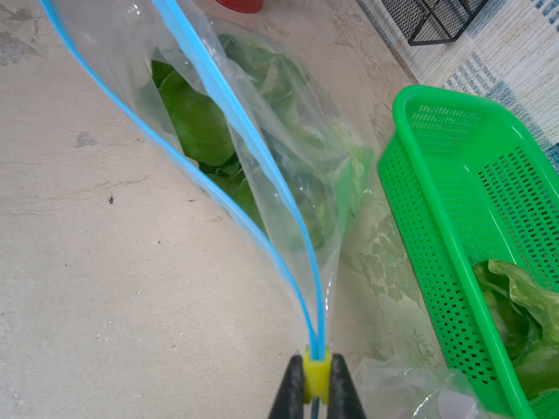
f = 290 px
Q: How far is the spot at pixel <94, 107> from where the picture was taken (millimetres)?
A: 313
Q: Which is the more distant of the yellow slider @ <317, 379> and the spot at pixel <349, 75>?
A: spot at pixel <349, 75>
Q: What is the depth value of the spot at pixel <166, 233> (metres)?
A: 0.279
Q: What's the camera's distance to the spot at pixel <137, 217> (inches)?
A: 10.9
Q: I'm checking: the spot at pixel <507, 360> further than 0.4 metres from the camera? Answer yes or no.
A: No.
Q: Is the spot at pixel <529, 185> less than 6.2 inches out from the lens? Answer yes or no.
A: No.
